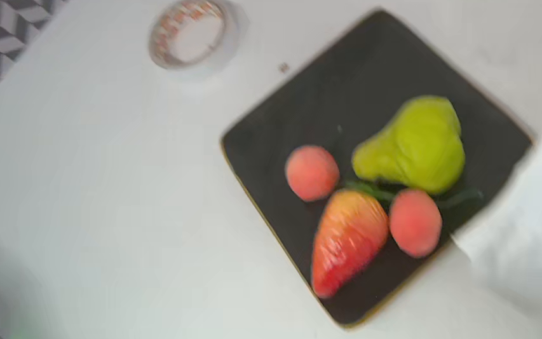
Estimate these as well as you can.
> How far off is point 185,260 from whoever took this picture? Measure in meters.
Seen from the camera, point 185,260 lies at a depth of 0.397 m.
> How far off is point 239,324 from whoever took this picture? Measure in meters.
Seen from the camera, point 239,324 lies at a depth of 0.360 m.
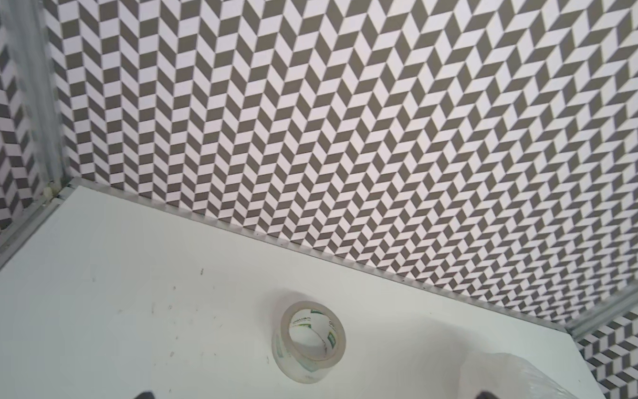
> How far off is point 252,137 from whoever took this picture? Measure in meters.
Seen from the camera, point 252,137 lies at a depth of 0.522 m.
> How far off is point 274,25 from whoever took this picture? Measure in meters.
Seen from the camera, point 274,25 lies at a depth of 0.425 m.
